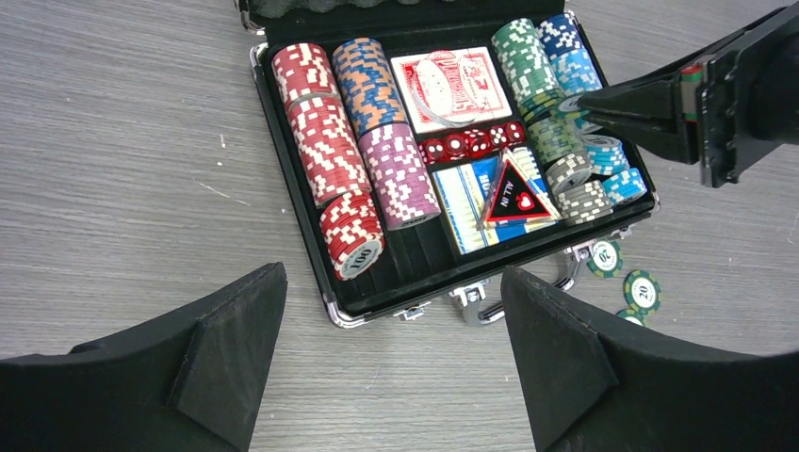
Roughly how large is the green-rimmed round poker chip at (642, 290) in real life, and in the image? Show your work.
True size ≈ 4.0 cm
Endpoints: (642, 270), (642, 314)
Size in pixels = 314 - 270 = 44 px
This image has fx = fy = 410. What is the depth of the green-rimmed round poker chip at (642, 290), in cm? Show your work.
Distance = focal length · true size / size in pixels = 410 · 4.0 / 44 = 37.3 cm
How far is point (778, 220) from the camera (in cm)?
44.0
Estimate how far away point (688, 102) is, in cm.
22.3
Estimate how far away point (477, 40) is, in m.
0.347
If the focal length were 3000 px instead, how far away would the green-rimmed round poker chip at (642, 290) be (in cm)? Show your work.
Distance = focal length · true size / size in pixels = 3000 · 4.0 / 44 = 272.7 cm
